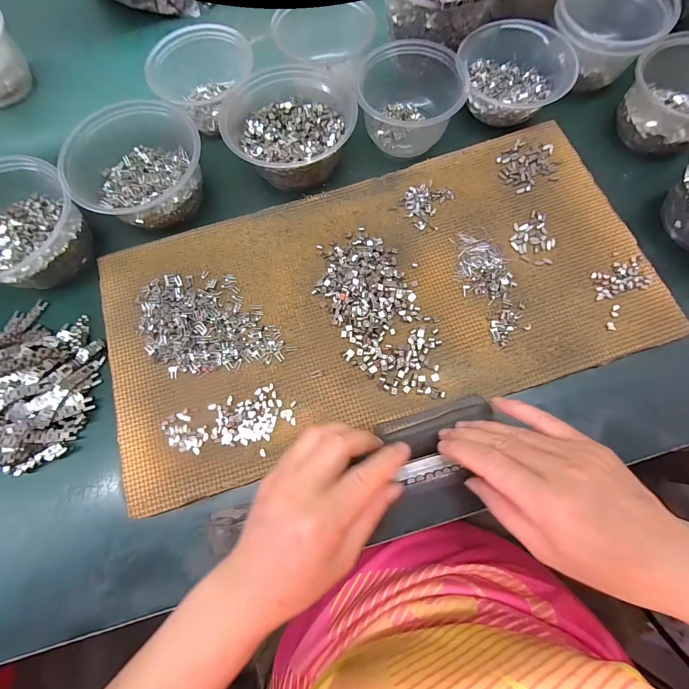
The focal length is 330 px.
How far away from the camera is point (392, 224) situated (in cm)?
35.1

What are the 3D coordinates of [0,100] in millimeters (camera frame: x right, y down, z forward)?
(-435, -309, 417)

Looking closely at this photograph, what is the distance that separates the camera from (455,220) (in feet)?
1.139

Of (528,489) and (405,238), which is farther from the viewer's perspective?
(405,238)

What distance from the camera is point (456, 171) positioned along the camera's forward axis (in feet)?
1.188

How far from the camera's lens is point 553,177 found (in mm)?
353

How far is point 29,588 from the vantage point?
275 millimetres

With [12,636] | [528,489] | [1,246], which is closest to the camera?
[528,489]

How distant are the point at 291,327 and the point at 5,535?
308 mm

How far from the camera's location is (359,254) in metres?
0.329

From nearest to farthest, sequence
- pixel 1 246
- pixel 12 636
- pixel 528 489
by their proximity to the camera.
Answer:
1. pixel 528 489
2. pixel 12 636
3. pixel 1 246

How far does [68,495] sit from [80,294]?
0.679ft

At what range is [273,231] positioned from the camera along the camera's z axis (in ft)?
1.158

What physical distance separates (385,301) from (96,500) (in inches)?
12.45

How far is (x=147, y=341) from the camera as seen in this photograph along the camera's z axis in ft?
1.044

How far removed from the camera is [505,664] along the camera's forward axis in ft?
0.623

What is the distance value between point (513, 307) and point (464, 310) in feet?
0.148

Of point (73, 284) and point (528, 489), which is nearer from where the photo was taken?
point (528, 489)

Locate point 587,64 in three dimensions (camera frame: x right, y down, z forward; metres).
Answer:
(0.266, -0.307, 0.361)

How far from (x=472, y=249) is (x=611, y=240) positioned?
0.140 m

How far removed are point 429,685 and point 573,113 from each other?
22.03 inches

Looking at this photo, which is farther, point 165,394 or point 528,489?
point 165,394

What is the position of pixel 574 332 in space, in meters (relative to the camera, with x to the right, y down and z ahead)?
(0.214, -0.011, 0.308)
